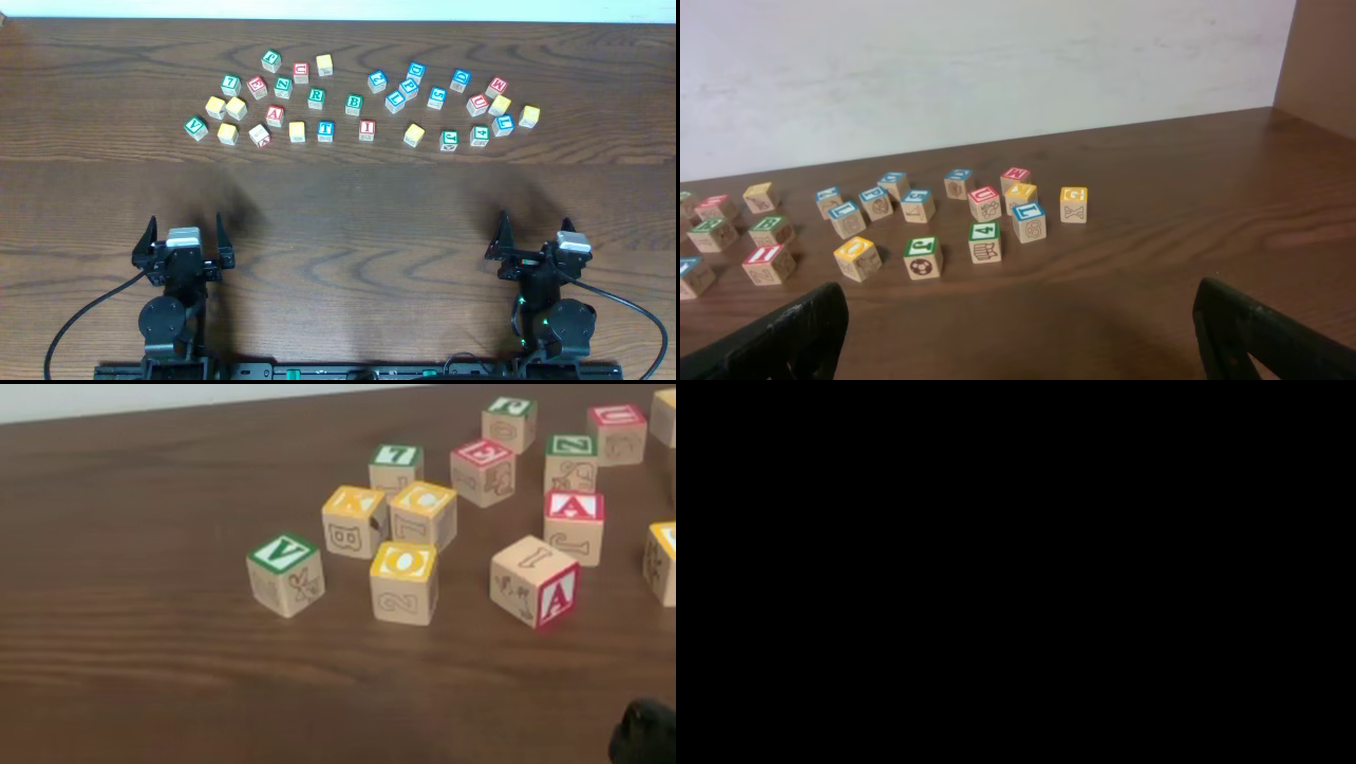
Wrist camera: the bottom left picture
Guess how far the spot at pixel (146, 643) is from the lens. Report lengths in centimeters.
36.4
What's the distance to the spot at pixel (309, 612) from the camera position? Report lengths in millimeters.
371
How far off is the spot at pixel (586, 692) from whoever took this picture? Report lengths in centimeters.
31.2
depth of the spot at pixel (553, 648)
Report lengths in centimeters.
33.3
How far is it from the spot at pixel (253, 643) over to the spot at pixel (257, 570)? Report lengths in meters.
0.039
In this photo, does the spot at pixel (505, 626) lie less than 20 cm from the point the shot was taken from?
Nope
